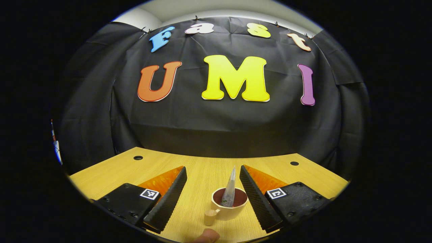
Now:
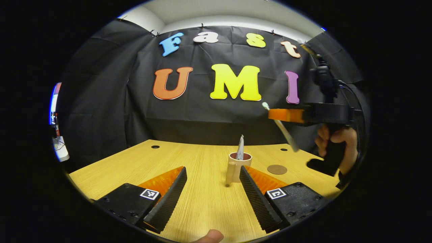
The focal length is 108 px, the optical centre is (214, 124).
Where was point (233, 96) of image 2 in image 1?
[232, 96]
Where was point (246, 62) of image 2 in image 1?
[249, 52]
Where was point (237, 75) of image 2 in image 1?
[237, 68]
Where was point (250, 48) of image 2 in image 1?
[253, 37]
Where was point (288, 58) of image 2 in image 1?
[298, 51]
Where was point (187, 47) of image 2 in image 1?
[178, 40]
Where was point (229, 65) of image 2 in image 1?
[227, 57]
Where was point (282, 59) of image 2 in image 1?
[292, 51]
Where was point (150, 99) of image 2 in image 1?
[134, 101]
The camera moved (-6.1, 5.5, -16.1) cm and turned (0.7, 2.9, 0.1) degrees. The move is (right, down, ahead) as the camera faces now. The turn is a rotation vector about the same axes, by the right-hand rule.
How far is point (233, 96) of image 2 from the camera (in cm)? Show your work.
In image 1: (232, 96)
Lens distortion: too large to triangulate
Depth: about 65.6 cm
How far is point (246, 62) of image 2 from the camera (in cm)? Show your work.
In image 1: (249, 52)
Lens distortion: too large to triangulate
Depth: about 65.7 cm
